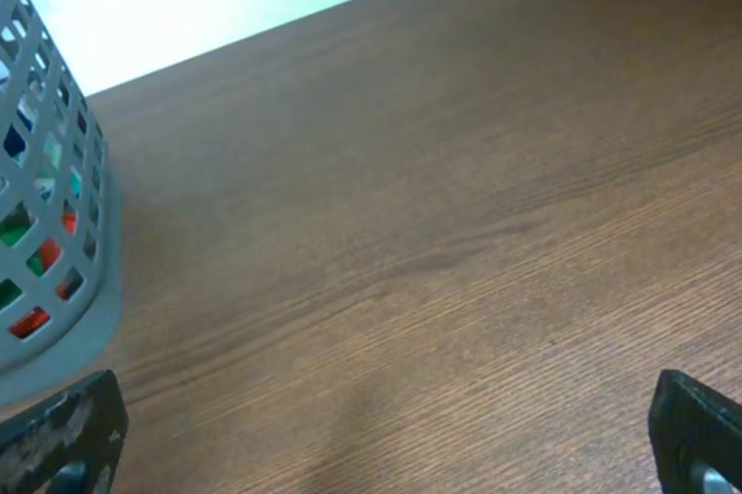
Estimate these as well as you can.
Does the end effector need a leftward or rightward shift to align with the basket located at <8, 196>? Answer in a sentence.
To bring the tool in line with the basket located at <8, 196>, nudge it left.
From the camera, how far is the basket located at <8, 196>? No need to be exact. Answer in a sentence.
The z-distance from the camera to the basket located at <8, 196> is 22 centimeters.
